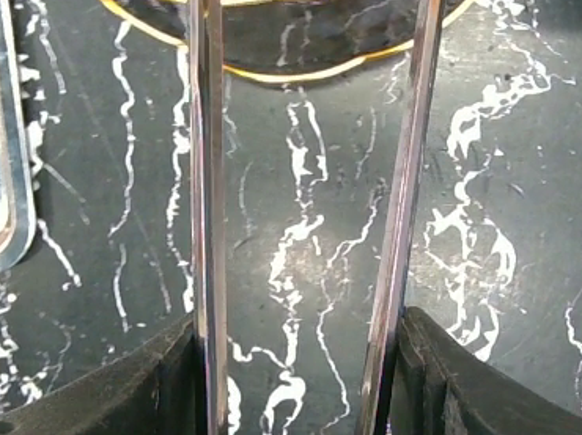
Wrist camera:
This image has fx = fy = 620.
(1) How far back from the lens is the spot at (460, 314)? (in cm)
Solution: Approximately 35 cm.
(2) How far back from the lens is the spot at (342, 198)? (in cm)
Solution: Approximately 35 cm.
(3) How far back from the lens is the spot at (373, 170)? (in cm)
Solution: Approximately 34 cm.
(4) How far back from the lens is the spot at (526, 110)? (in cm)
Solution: Approximately 33 cm.
